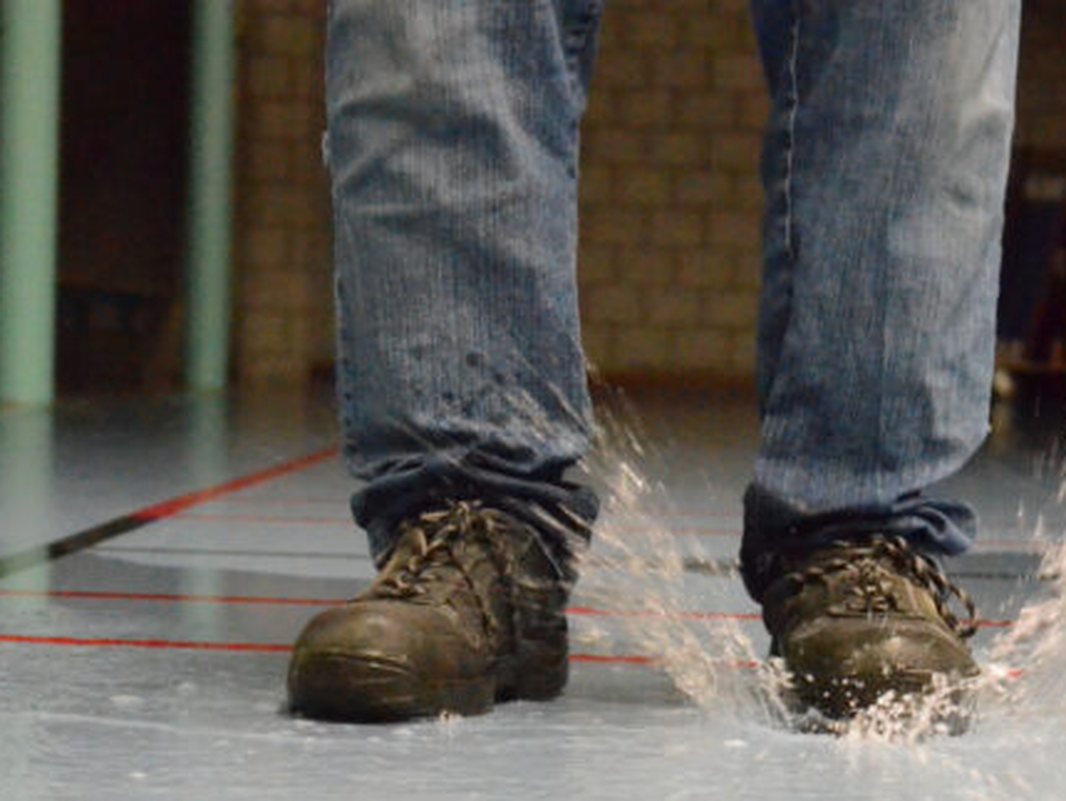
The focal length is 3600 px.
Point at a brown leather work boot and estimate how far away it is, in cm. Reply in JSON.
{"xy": [440, 626], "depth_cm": 203.9}
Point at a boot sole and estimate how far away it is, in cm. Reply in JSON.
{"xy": [410, 690], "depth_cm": 200.3}
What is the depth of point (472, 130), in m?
2.118
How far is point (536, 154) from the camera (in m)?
2.147
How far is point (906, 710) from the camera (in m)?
2.004
